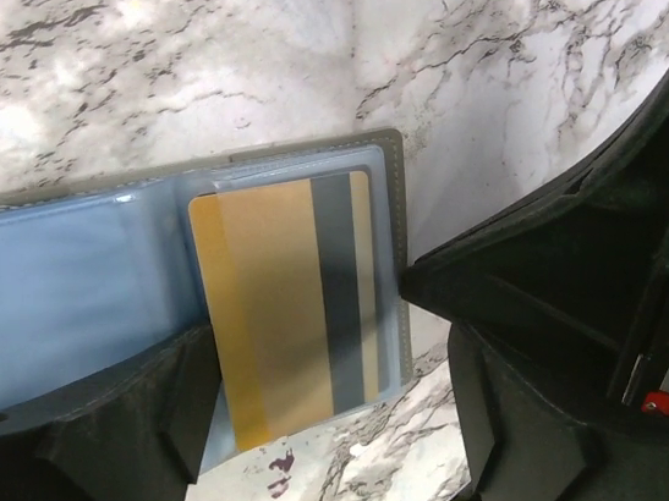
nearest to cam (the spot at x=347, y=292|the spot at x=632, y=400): The spot at x=632, y=400.
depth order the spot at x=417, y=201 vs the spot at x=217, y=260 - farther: The spot at x=417, y=201.
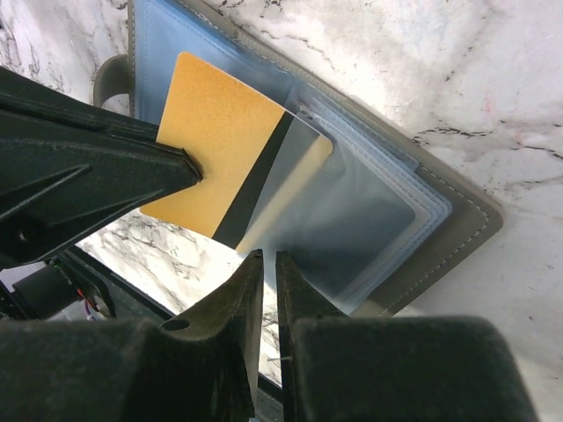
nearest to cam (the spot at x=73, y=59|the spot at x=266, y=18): The spot at x=266, y=18.
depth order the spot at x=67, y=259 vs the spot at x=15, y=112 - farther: The spot at x=67, y=259.
